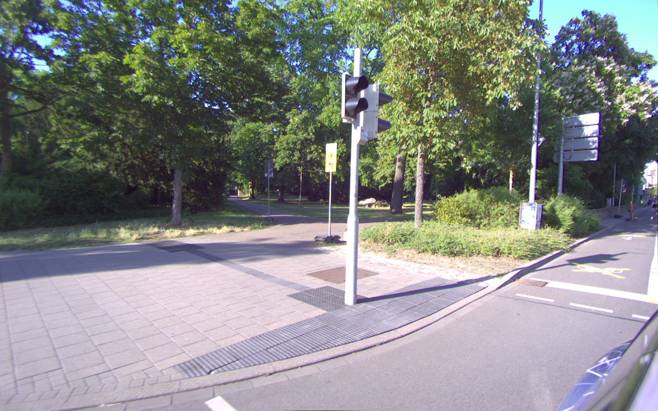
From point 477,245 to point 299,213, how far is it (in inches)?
597

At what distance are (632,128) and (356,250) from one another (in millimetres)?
27570

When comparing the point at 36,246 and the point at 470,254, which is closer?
the point at 470,254

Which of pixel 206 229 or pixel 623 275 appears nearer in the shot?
pixel 623 275

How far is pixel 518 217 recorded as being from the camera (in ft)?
39.7

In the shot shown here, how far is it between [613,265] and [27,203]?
56.4 ft

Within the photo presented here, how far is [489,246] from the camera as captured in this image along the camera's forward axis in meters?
7.95

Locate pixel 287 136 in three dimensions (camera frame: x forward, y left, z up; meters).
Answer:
(30.93, 3.36, 5.67)

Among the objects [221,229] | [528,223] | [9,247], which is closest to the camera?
[9,247]

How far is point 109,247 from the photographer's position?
901 cm

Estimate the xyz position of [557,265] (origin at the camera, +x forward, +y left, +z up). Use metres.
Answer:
(7.53, -5.16, -1.36)

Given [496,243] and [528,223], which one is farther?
[528,223]

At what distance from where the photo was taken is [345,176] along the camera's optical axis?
154 feet

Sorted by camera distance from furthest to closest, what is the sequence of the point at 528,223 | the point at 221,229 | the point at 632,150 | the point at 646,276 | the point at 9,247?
1. the point at 632,150
2. the point at 221,229
3. the point at 528,223
4. the point at 9,247
5. the point at 646,276

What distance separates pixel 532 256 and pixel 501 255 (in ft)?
2.58

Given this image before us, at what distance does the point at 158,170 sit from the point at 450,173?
5670 cm

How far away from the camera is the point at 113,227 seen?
1179 centimetres

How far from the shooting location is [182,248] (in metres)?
8.52

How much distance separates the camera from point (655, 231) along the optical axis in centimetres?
1562

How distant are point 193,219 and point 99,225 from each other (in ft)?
13.9

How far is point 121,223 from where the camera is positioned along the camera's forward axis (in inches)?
526

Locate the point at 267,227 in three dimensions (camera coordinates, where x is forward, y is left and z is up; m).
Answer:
(14.46, 2.44, -1.05)

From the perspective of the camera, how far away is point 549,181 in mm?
21156
